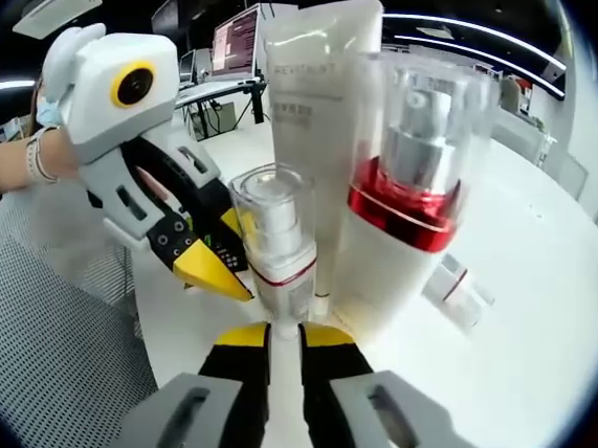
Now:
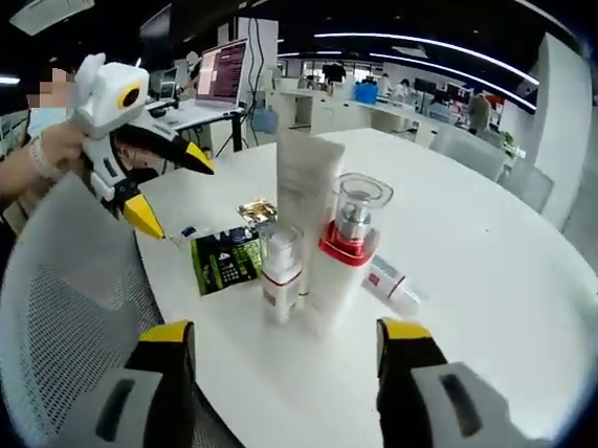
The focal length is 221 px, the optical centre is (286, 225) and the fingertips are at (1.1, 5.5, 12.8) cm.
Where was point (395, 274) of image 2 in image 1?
[456, 268]
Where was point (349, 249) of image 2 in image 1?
[413, 208]
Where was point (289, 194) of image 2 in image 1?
[289, 115]
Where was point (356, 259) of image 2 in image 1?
[430, 224]
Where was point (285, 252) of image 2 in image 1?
[280, 215]
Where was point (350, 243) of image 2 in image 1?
[415, 194]
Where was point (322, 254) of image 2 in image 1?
[356, 222]
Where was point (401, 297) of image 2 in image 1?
[462, 300]
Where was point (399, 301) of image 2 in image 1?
[458, 304]
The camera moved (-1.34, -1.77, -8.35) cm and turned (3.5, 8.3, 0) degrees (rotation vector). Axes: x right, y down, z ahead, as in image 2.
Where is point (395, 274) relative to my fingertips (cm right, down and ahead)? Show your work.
Same point in image 1: (456, 268)
Lens distortion: too large to triangulate
Depth by eye ≈ 24.8 cm
Right of the camera ≈ 13.6 cm
Down from the camera ≈ 6.2 cm
From the fingertips = (right, down, depth) - fingertips = (13.6, 6.2, 24.8) - (1.1, 5.5, 12.8) = (12.5, 0.7, 12.0) cm
Between the fingers? no
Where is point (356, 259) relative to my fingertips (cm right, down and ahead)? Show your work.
Same point in image 1: (430, 224)
Lens distortion: too large to triangulate
Depth by eye ≈ 13.9 cm
Right of the camera ≈ 4.6 cm
Down from the camera ≈ 2.2 cm
From the fingertips = (right, down, depth) - fingertips = (4.6, 2.2, 13.9) - (1.1, 5.5, 12.8) = (3.5, -3.3, 1.1) cm
Between the fingers? no
